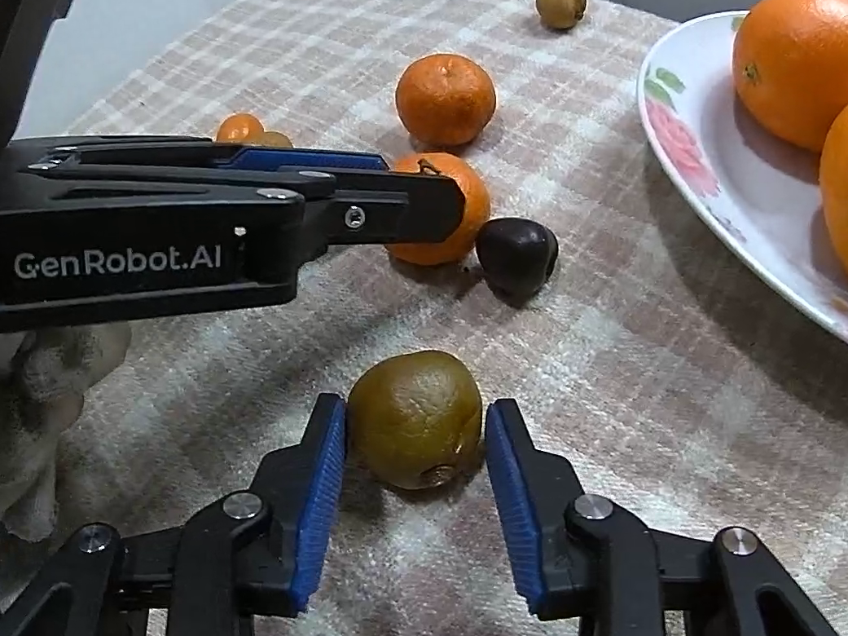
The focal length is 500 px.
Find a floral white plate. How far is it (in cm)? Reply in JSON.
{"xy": [753, 187], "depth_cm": 14.8}
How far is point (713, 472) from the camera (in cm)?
10.8
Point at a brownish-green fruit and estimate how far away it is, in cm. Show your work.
Pixel: (414, 408)
Edges: (414, 353), (414, 489)
Size in the image = 489 − 353 = 136 px
True size ≈ 3.3 cm
Depth = focal length × true size ÷ size in the image = 500 × 3.3 ÷ 136 = 12.1 cm
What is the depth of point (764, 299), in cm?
13.1
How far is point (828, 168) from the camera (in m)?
0.105
